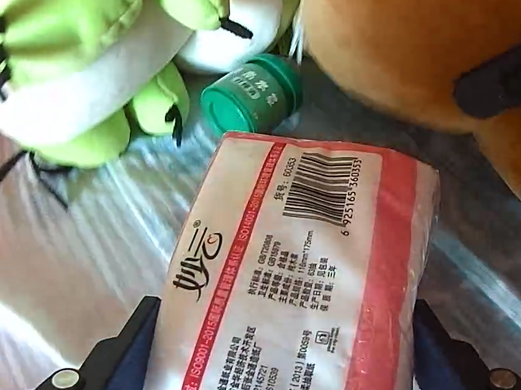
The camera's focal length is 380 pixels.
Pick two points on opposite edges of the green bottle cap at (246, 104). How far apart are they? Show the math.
Physical size ≈ 5.4 cm
Opposite edges: (210, 127), (298, 71)
Apparent size = √((298 − 210)² + (127 − 71)²) = 104 px
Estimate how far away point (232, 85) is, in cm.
17.5
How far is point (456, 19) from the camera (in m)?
0.106
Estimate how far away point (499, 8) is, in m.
0.101
